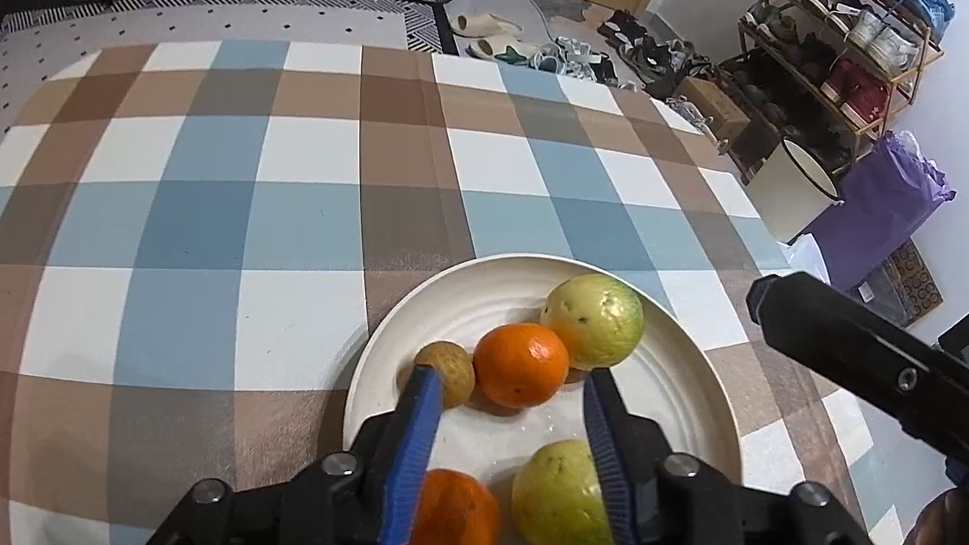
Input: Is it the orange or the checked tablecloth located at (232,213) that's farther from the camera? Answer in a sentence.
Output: Of the orange and the checked tablecloth, the one farther from the camera is the checked tablecloth.
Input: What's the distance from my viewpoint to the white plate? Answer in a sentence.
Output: The white plate appears at a camera distance of 0.244 meters.
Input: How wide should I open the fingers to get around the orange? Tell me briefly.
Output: The real width of the orange is roughly 0.042 meters.
